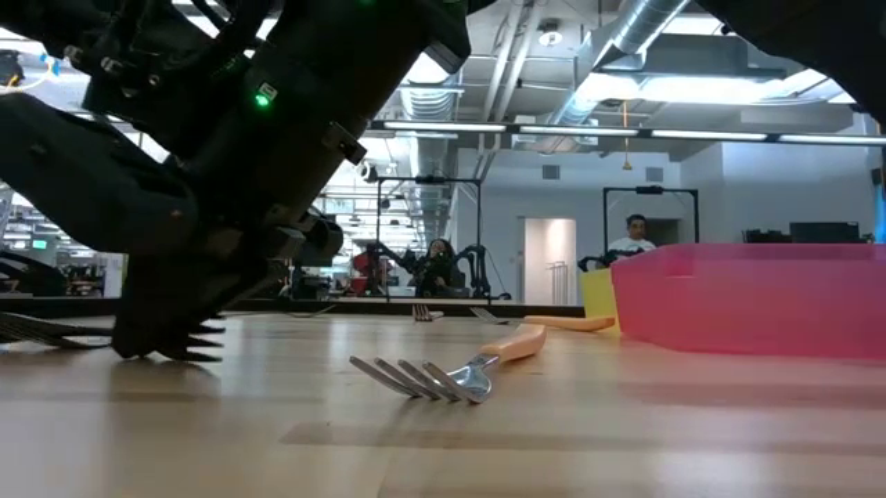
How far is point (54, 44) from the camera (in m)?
0.378
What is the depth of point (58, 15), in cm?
36.0
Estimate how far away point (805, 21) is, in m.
0.302
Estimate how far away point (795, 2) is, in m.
0.292
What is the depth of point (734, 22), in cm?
32.4
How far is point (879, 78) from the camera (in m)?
0.316
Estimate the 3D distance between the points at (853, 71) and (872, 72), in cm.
1.1
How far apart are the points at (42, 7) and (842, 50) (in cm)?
59.5
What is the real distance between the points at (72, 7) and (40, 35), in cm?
3.9
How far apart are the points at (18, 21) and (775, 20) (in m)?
0.570
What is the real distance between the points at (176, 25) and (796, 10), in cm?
46.6
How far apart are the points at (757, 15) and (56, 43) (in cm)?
54.4
